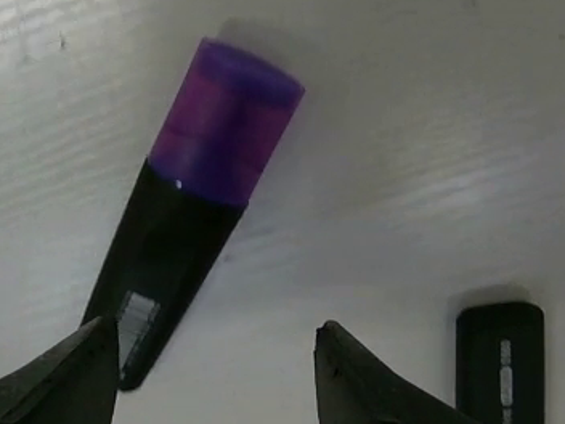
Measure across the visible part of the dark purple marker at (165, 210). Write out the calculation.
Actual size ≈ 2.6 cm
Endpoints: (132, 194), (225, 241)
Size in the image = √((225 - 132)² + (241 - 194)²) = 104 px
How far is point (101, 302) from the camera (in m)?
0.170
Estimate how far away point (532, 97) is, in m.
0.150
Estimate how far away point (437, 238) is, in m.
0.170
